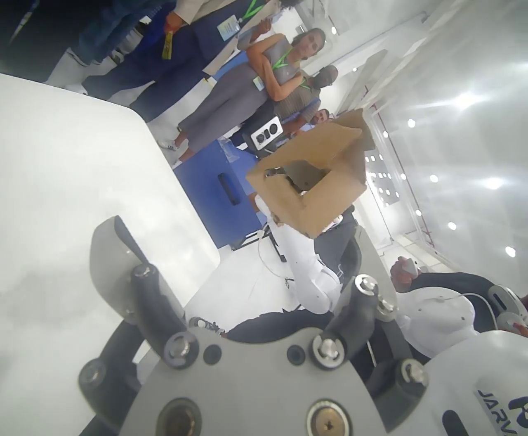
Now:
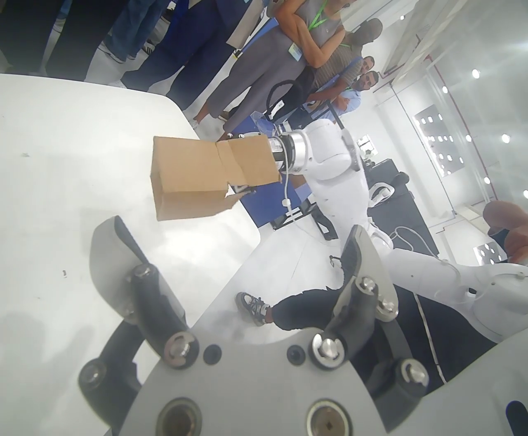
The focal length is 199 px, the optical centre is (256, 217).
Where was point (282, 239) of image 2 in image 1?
[239, 261]
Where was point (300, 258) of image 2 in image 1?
[258, 279]
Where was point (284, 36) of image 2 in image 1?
[251, 70]
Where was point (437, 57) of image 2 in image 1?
[380, 106]
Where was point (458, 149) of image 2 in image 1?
[394, 185]
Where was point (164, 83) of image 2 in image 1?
[130, 92]
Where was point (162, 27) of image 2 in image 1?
[134, 38]
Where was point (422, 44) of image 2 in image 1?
[369, 94]
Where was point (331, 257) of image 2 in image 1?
[286, 279]
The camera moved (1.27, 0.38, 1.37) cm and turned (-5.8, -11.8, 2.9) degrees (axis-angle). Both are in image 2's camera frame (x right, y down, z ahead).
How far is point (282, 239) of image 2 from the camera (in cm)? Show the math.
In image 1: (239, 261)
Lens distortion: small
With the camera's turn undone = (239, 261) rotated by (5.8, 11.8, -2.9) degrees = (282, 240)
Shift in y = 240 − 239 = 1 px, too small to triangulate
Depth ≈ 227.7 cm
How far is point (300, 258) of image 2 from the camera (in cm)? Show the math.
In image 1: (258, 279)
Lens distortion: small
With the camera's turn undone = (258, 279) rotated by (5.8, 11.8, -2.9) degrees = (302, 257)
Shift in x = 302 − 300 = 2 px, too small to triangulate
Depth ≈ 240.9 cm
